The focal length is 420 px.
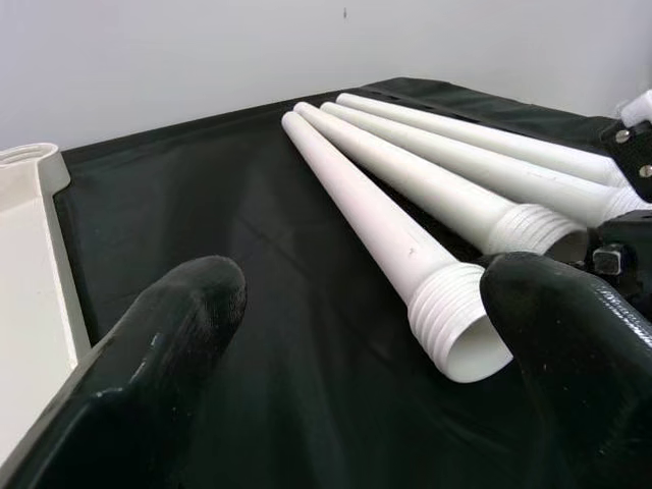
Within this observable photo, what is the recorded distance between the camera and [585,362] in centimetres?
6.8

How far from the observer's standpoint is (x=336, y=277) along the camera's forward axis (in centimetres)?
28.2

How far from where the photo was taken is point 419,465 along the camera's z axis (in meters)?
0.17

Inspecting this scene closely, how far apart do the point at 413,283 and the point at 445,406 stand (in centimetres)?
6.4

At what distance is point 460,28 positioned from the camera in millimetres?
805

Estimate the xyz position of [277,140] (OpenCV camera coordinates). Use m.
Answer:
(-0.072, -0.135, 0.545)

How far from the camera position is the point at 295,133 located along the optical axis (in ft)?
1.54

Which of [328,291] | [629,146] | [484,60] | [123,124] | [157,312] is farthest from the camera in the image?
[484,60]

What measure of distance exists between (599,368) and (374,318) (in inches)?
7.14

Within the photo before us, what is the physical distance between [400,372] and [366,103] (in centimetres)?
39.8

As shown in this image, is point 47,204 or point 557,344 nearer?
point 557,344

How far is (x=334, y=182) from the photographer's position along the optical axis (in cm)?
34.0

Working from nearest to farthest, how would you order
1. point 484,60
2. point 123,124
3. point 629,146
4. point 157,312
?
1. point 157,312
2. point 629,146
3. point 123,124
4. point 484,60

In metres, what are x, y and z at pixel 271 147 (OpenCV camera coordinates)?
(-0.077, -0.121, 0.523)

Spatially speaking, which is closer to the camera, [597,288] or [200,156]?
[597,288]

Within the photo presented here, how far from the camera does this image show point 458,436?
7.04 inches

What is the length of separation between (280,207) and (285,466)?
0.24 metres

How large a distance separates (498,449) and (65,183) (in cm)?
46.3

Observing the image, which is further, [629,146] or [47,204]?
[47,204]

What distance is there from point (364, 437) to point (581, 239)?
0.496 ft

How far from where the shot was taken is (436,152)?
1.253 ft

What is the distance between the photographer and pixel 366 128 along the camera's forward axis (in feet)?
1.53

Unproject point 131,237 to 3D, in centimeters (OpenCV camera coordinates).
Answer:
(-17.2, -0.4, 35.3)
